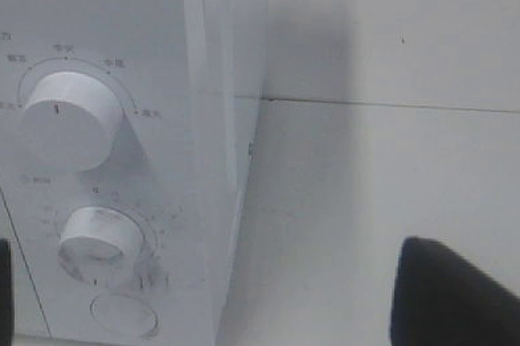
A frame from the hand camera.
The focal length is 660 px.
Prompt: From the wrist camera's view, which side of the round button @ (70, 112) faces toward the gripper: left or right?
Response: right

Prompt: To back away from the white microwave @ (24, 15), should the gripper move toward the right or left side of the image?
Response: right

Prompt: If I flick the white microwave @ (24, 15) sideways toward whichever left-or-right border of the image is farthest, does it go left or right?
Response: right

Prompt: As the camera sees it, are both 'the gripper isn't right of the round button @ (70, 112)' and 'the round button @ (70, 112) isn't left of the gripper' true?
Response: no

